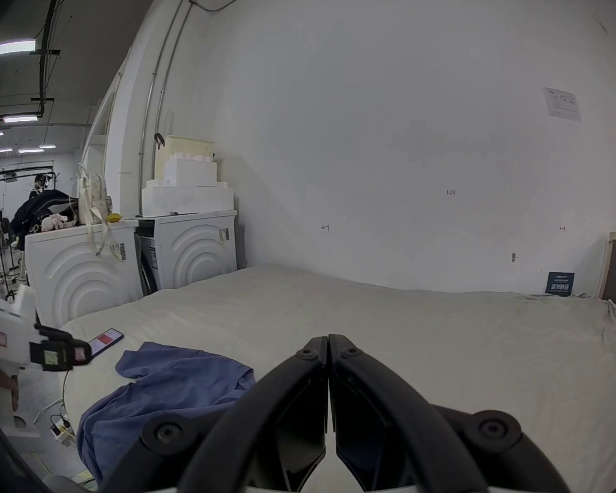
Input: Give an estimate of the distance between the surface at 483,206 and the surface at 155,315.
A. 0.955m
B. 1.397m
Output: B.
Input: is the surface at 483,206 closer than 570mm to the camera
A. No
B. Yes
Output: A.
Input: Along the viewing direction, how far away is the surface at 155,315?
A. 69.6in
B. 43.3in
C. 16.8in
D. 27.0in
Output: D.
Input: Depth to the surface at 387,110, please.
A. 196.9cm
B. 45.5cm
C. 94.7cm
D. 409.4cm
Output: C.
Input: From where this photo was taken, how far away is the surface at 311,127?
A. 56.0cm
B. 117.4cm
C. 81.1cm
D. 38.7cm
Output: B.
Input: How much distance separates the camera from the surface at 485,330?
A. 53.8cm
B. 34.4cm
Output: A.
